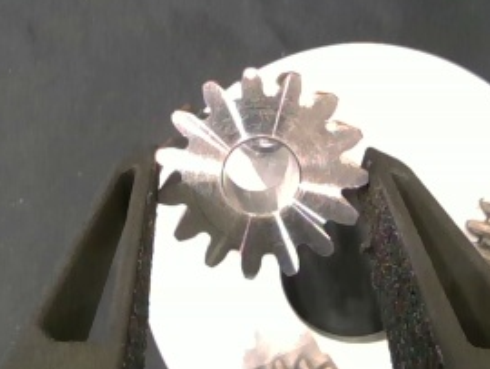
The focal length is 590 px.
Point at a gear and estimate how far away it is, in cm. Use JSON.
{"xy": [258, 184], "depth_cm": 10.9}
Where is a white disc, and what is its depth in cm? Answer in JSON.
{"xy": [429, 111], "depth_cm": 18.3}
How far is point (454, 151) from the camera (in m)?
0.184
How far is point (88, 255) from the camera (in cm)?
9.2
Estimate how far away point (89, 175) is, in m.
0.189
